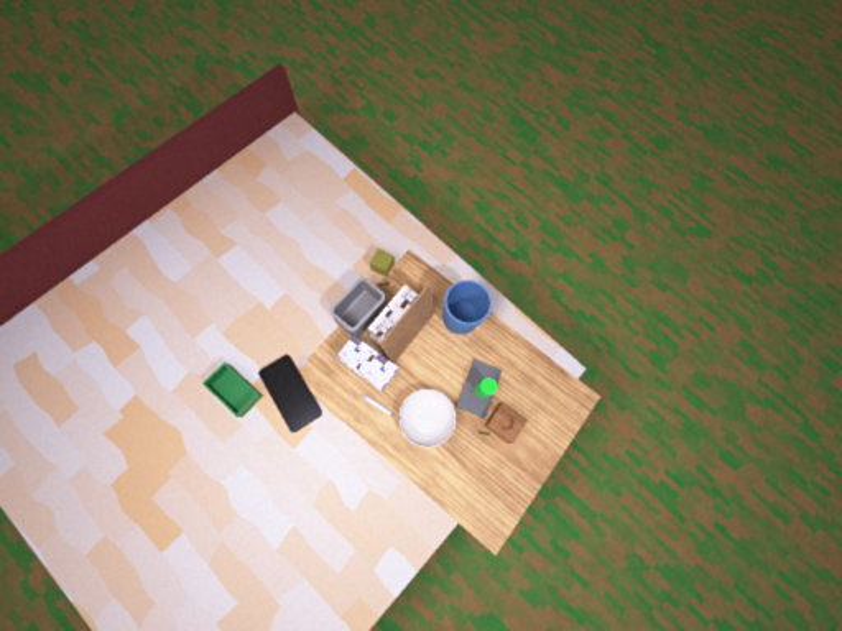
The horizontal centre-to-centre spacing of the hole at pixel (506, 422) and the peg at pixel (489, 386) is 8.2 cm.
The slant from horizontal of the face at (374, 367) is 0 degrees.
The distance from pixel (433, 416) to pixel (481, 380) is 13.3 cm.
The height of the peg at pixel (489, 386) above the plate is 6.5 cm.
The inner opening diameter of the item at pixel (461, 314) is 9.1 cm.
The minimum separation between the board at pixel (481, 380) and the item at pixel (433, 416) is 1.8 cm.
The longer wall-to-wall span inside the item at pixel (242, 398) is 9.6 cm.
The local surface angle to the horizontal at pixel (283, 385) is 0 degrees.
